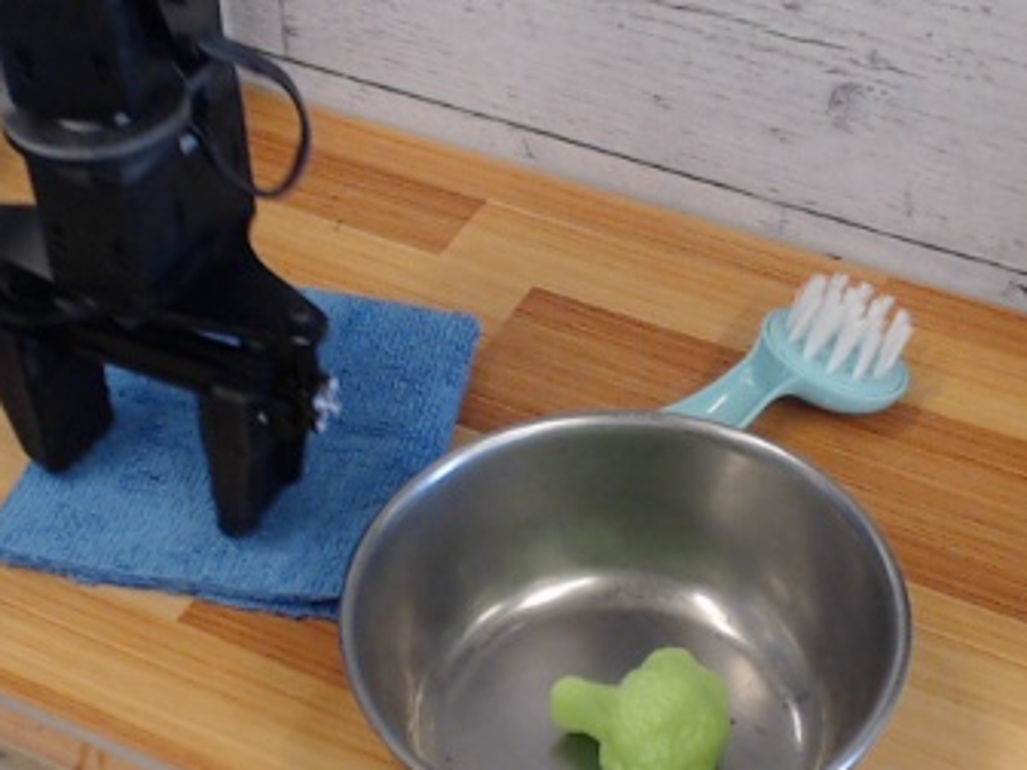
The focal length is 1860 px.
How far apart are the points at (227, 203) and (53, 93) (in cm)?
5.7
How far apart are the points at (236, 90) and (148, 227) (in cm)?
4.1
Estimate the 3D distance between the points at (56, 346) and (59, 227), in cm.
4.7
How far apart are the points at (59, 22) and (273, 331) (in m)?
0.079
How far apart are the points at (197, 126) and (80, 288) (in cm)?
4.6
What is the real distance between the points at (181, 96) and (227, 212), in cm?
4.1
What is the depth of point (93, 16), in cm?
37.0
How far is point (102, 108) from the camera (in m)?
0.385
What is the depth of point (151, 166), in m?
0.398
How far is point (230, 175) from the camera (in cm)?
42.9
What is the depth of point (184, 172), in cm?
41.1
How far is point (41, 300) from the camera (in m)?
0.447
